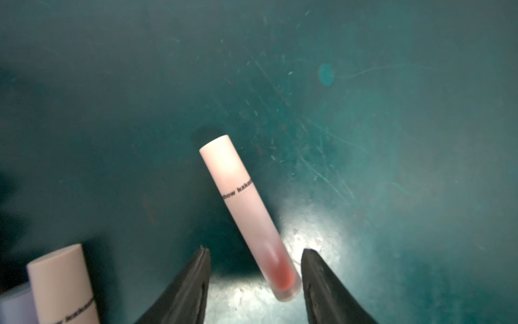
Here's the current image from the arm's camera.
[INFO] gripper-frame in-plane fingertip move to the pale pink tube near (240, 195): left by 9mm, up by 26mm
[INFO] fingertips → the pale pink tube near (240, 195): 32mm
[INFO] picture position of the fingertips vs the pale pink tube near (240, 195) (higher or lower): lower
